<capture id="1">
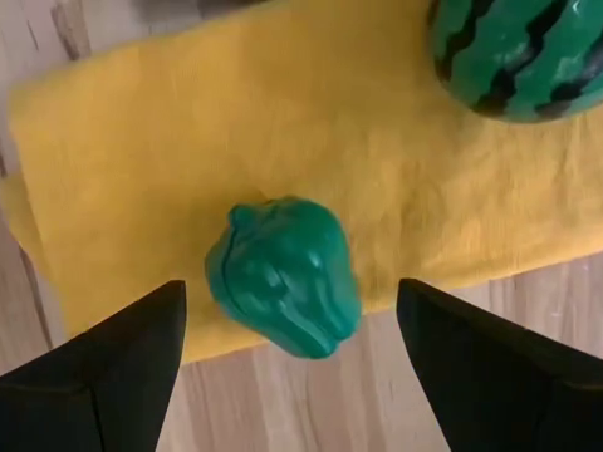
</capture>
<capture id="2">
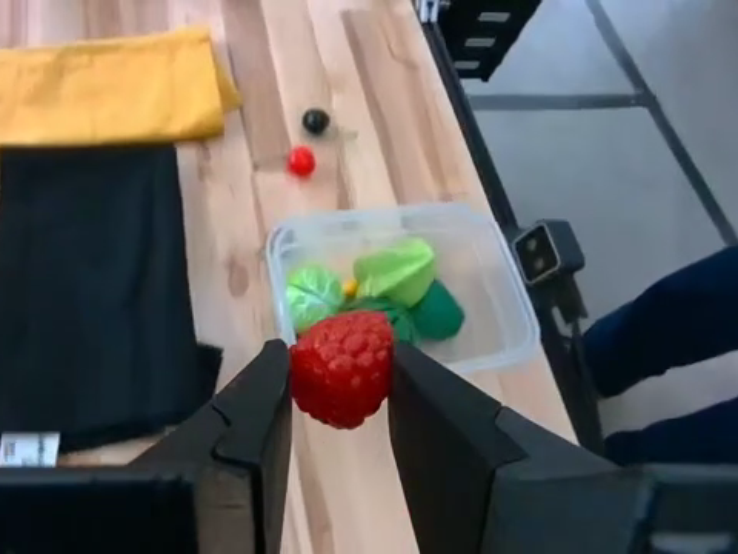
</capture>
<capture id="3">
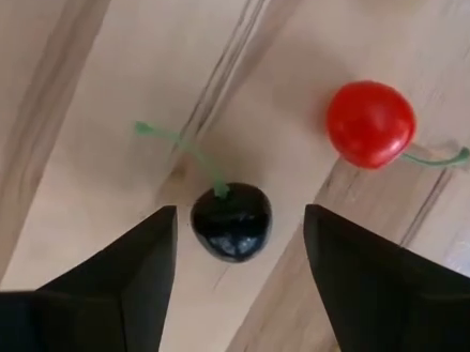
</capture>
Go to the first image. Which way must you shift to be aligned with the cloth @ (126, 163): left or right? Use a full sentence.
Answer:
To center on the cloth @ (126, 163), the arm must translate left.
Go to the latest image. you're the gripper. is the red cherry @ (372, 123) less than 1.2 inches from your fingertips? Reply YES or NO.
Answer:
NO
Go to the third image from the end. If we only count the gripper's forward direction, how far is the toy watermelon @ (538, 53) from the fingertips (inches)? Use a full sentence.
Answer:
Counting only the direction the gripper points, the toy watermelon @ (538, 53) is ahead of the jaw tips by 0.4 inches.
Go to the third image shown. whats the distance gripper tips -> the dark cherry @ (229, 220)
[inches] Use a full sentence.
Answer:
The distance from the fingertips to the dark cherry @ (229, 220) is 0.3 inches.
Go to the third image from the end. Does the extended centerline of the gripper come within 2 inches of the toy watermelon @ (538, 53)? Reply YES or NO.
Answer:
NO
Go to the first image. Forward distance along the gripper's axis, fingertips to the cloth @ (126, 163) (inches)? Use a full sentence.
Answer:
Along where the gripper points, the separation between its tips and the cloth @ (126, 163) is 2.2 inches.
